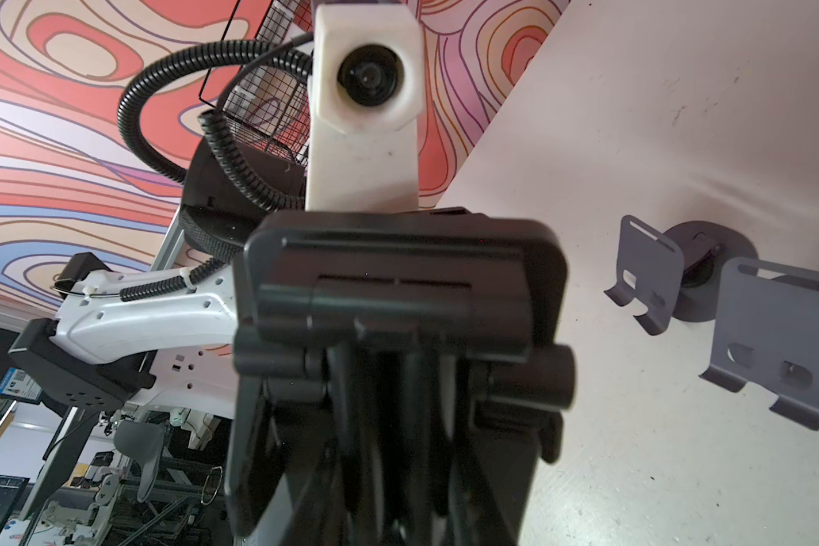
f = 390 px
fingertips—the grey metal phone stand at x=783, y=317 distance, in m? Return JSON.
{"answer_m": 0.265}
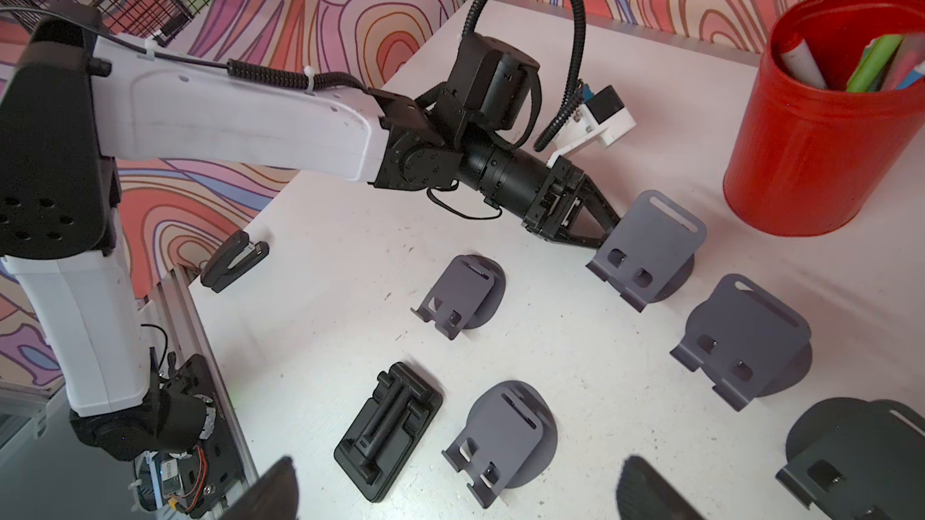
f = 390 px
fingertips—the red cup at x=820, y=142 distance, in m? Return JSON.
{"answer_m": 0.329}
